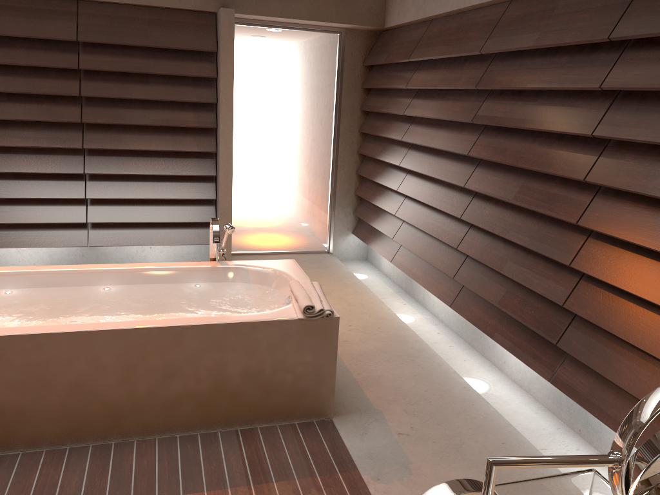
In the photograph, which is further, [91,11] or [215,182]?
[215,182]

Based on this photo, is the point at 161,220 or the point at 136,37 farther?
the point at 161,220

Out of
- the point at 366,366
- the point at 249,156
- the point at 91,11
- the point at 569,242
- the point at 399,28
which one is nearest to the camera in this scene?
the point at 569,242

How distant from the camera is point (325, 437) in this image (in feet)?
8.10

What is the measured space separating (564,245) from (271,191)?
3.01 metres

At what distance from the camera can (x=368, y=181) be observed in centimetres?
514

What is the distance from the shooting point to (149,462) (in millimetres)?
2243

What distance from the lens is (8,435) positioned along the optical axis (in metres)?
2.23

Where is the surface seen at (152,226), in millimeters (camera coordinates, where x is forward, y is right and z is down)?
(4612, -1433, -169)

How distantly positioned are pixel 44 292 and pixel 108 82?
203 cm

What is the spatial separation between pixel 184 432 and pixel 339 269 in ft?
8.61

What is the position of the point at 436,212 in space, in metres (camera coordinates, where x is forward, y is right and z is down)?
(3.89, 0.72, -0.24)

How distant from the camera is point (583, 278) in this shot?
8.34 ft

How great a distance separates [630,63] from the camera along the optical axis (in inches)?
88.1

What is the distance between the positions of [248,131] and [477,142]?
227cm

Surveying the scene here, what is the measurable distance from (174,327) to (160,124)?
8.20 ft

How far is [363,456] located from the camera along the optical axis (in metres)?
2.36

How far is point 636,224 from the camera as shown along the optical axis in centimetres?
220

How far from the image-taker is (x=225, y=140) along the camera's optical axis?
4.35 m

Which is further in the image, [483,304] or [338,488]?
[483,304]

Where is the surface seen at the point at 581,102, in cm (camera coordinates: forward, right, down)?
(253, 111, -64)

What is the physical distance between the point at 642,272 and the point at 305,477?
1.51 meters

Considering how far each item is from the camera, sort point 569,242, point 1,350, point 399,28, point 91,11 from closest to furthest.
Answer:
point 1,350 < point 569,242 < point 91,11 < point 399,28
